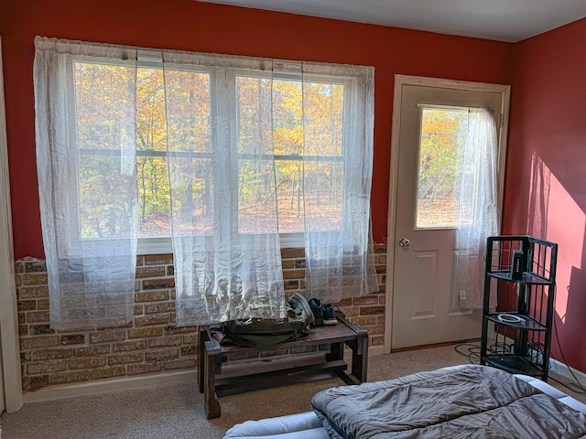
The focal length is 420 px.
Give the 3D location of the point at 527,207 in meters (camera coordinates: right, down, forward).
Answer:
(1.81, -0.10, 3.21)

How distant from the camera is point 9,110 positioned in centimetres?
232

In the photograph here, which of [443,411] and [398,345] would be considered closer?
[443,411]

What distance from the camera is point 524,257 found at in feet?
9.30

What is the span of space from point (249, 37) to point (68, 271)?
181 centimetres

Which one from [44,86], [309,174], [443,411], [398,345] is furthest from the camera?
[398,345]

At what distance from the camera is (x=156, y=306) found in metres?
2.68

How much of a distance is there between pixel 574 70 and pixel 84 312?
3.51 metres

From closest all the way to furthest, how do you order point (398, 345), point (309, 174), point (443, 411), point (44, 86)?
point (443, 411), point (44, 86), point (309, 174), point (398, 345)

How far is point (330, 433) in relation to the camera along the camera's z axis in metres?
1.50

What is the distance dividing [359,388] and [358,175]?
1575 millimetres

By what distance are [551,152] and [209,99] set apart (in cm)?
243

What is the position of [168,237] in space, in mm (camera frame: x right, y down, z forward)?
(-795, 114, 2654)

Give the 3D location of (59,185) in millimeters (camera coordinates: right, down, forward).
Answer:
(-1311, -193, 2348)

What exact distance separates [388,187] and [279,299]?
3.84 feet

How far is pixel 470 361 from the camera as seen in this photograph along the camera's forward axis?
314 centimetres

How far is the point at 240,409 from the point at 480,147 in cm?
257

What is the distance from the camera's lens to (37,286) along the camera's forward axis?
245cm

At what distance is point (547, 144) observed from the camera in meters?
3.04

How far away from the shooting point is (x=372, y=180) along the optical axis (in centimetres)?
306

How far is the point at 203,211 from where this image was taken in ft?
8.44

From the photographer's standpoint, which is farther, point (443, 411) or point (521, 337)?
point (521, 337)
